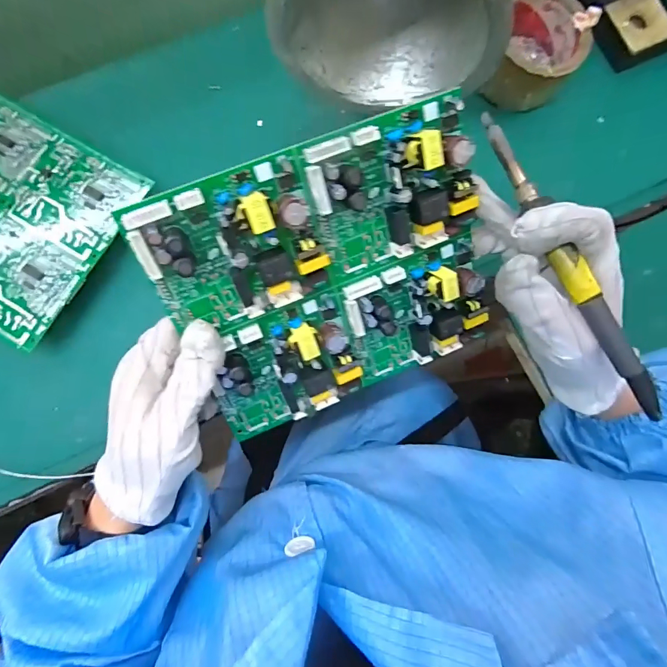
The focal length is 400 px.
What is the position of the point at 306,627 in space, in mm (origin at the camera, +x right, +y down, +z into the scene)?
(-13, 138, 186)

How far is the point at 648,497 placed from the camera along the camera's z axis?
233 mm

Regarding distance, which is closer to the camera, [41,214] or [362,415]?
[41,214]

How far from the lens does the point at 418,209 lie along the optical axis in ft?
0.75

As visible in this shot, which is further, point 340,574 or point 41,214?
point 41,214

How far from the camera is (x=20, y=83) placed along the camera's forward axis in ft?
1.33

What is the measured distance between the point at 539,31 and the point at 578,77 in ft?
0.20

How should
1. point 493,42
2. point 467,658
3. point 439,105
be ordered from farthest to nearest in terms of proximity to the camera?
point 493,42 > point 439,105 > point 467,658

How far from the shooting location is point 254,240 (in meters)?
0.21

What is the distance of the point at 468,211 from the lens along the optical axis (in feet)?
0.79

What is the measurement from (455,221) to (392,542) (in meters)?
0.20

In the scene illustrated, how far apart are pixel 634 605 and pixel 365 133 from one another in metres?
0.27

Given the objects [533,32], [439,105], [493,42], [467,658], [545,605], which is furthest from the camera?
[533,32]

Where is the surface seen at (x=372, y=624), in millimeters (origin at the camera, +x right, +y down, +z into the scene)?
(19, 144, 198)

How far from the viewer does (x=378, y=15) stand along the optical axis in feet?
1.14

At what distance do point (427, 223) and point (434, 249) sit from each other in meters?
0.03

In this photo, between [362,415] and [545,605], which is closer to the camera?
[545,605]

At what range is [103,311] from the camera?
35.9cm

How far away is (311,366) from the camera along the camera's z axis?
0.852ft

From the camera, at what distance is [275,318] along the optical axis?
9.71 inches

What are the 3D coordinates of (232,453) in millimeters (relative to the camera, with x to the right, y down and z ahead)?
(-145, 171, 560)

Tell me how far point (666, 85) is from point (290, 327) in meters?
0.46

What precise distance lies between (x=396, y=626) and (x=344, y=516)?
0.09m
